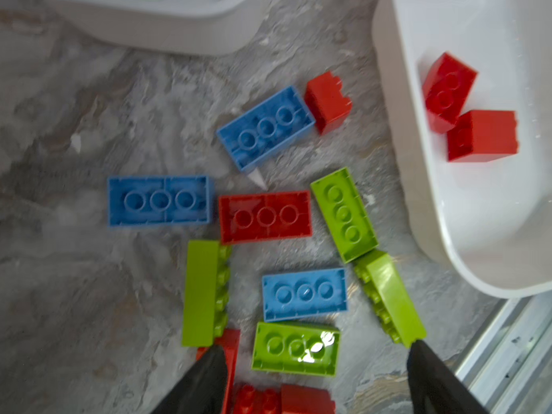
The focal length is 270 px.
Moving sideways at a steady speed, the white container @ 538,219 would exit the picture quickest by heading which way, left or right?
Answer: right
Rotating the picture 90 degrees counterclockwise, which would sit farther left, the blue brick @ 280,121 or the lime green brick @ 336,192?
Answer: the blue brick
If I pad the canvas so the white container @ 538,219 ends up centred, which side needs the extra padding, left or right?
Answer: right
